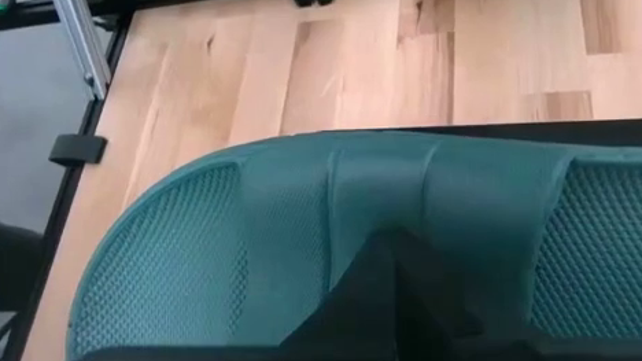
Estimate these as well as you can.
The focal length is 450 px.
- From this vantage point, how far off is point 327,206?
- About 0.106 m from the camera.
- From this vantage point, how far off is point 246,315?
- About 0.115 m from the camera.
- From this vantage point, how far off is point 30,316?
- About 0.305 m from the camera.
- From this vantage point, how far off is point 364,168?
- About 0.105 m from the camera.
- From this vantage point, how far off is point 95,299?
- About 0.123 m from the camera.
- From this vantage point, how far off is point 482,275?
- About 0.099 m from the camera.
